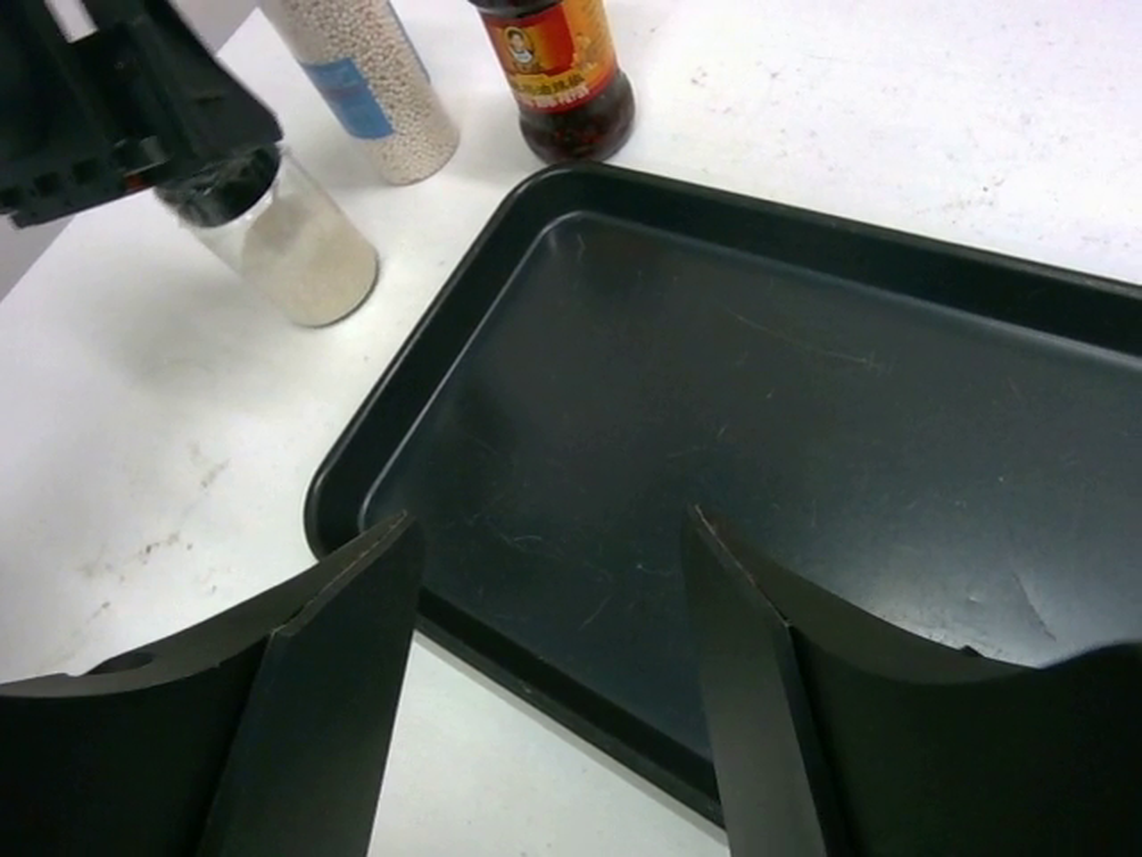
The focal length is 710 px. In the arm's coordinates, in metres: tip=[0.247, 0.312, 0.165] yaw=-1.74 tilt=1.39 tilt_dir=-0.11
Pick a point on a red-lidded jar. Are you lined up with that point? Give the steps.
Red-lidded jar: at (554, 45)
Going straight down, the gripper lands at: (670, 658)
Gap right in the picture ≈ -0.020 m
Gap up in the picture ≈ 0.266 m
Picture right, in the arm's axes = (cos(yaw), sin(yaw)) = (cos(-1.74), sin(-1.74)) = (-0.168, -0.986)
Picture up, in the arm's axes = (-sin(yaw), cos(yaw)) = (0.986, -0.168)
Move = gap right × picture right + gap up × picture up = -0.020 × (-0.168, -0.986) + 0.266 × (0.986, -0.168) = (0.266, -0.025) m
New position = tip + move = (0.247, 0.312) + (0.266, -0.025) = (0.513, 0.287) m
Length of the move = √(0.266² + (-0.025)²) = 0.267 m
Lined up (within 0.02 m)? 0.267 ≥ 0.02, so no
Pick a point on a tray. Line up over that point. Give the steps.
Tray: at (910, 411)
Going straight down, the gripper lands at: (670, 658)
Gap right in the picture ≈ 0.106 m
Gap up in the picture ≈ 0.090 m
Picture right, in the arm's axes = (cos(yaw), sin(yaw)) = (cos(-1.74), sin(-1.74)) = (-0.168, -0.986)
Picture up, in the arm's axes = (-sin(yaw), cos(yaw)) = (0.986, -0.168)
Move = gap right × picture right + gap up × picture up = 0.106 × (-0.168, -0.986) + 0.090 × (0.986, -0.168) = (0.071, -0.120) m
New position = tip + move = (0.247, 0.312) + (0.071, -0.120) = (0.318, 0.192) m
Length of the move = √(0.071² + (-0.120)²) = 0.139 m
Already lined up (within 0.02 m)? 0.139 ≥ 0.02, so no
